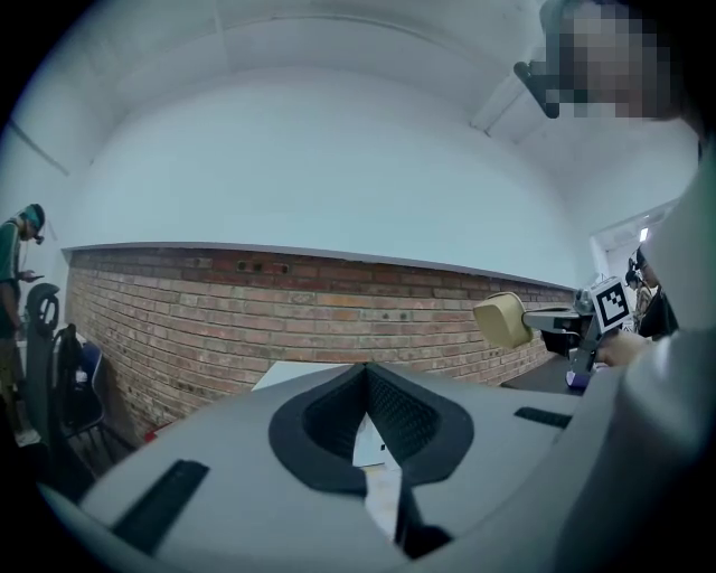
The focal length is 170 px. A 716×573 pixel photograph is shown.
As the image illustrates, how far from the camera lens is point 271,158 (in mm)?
571

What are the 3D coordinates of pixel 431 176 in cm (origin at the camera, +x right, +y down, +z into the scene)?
(36.5, -55.2, 73.8)

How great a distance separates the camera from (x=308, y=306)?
26.65 inches

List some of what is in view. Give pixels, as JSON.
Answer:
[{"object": "container", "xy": [502, 320]}]

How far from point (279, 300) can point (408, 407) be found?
26.92 inches

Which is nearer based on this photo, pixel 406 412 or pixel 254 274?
pixel 406 412

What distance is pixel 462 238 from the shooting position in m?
0.726

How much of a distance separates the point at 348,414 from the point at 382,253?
1.895 ft

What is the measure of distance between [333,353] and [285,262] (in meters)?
0.430

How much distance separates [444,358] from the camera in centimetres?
77.2

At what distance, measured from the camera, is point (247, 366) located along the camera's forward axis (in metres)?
0.590

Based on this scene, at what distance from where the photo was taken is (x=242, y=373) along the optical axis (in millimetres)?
580

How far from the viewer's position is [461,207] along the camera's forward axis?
75.5 centimetres

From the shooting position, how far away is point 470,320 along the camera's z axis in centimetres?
83.6

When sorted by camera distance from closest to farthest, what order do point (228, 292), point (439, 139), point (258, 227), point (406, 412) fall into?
point (406, 412), point (258, 227), point (228, 292), point (439, 139)

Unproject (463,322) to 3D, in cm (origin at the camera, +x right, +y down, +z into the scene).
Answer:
(56.5, 20.6, 82.4)

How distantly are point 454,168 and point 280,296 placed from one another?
1.146 metres

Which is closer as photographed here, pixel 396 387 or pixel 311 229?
pixel 396 387
